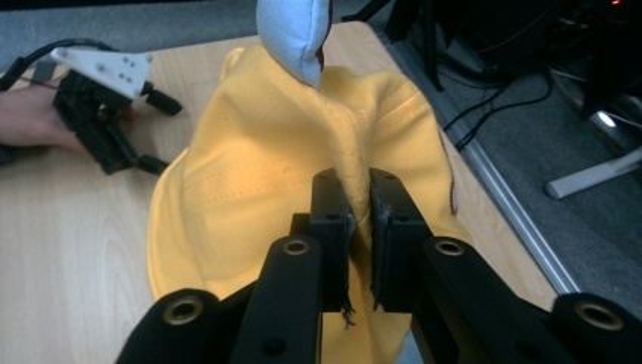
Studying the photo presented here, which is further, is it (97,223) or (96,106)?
(97,223)

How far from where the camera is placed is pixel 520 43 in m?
1.288

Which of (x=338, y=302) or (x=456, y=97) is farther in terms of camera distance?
(x=456, y=97)

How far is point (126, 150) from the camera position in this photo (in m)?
0.346

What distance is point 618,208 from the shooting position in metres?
1.304

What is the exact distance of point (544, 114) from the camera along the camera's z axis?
4.930 feet

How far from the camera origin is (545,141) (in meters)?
1.418

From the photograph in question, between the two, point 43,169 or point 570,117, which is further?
point 570,117

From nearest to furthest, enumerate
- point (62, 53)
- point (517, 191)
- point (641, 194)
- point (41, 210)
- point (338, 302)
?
point (338, 302)
point (62, 53)
point (41, 210)
point (517, 191)
point (641, 194)

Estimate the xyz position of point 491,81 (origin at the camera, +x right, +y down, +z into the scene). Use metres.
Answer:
(0.816, -0.482, 1.552)

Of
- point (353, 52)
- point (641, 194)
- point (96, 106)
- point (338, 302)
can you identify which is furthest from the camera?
point (641, 194)

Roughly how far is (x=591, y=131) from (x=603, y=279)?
2.387ft

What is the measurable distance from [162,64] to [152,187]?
0.668 ft

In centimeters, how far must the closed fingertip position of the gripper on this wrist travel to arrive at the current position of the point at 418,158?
4.9

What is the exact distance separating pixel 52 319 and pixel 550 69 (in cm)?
205.4

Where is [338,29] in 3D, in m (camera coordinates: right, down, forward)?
(0.034, -0.275, 0.589)

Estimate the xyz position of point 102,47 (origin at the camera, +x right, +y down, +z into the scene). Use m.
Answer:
(-0.210, -0.131, 0.315)

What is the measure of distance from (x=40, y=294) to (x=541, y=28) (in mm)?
1557

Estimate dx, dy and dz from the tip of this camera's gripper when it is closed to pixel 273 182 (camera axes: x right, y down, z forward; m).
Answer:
(-0.027, -0.008, 0.019)

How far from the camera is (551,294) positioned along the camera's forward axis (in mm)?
415

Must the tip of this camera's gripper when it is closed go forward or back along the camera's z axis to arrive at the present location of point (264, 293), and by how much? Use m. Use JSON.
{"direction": "back", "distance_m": 0.054}

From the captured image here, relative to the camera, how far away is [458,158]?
19.44 inches

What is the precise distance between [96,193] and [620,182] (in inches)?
71.72

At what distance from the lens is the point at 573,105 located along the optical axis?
156.7cm

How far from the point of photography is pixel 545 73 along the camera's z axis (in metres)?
1.639

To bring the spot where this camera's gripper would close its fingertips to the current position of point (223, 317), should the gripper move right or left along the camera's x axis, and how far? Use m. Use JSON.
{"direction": "left", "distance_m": 0.026}

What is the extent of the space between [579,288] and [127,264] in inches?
53.50
